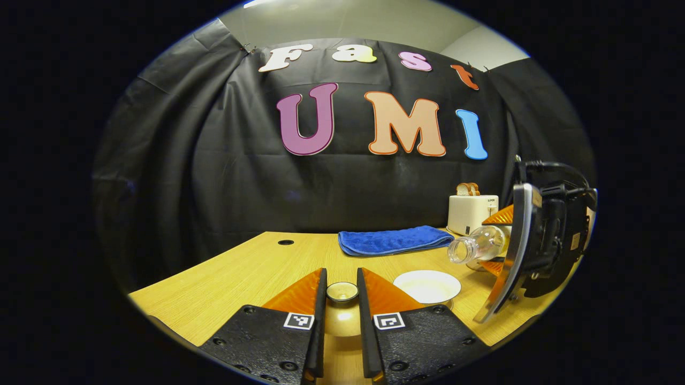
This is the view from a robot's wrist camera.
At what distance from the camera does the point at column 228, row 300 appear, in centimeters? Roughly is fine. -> 16
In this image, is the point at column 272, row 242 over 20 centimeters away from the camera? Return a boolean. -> true
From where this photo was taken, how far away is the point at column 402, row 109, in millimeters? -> 592
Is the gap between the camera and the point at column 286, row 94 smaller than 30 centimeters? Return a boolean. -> false
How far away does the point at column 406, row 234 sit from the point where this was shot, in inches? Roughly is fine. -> 20
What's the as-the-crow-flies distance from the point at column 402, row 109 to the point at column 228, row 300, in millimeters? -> 829
